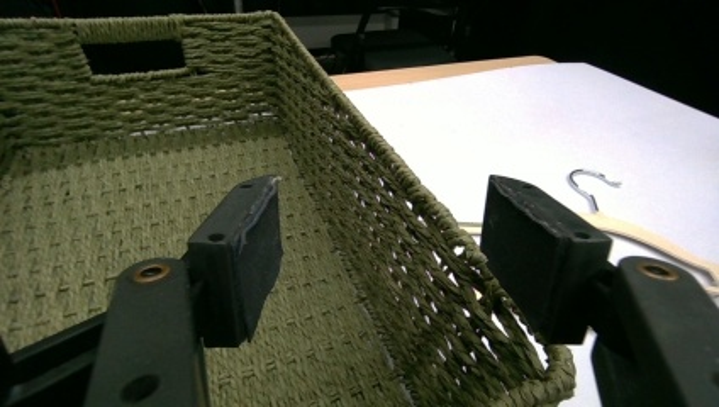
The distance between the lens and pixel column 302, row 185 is 339 millimeters.
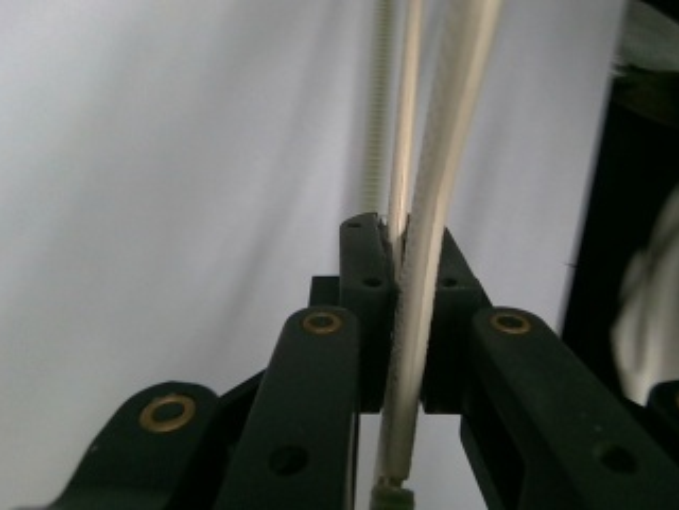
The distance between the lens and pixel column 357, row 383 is 64 millimeters.
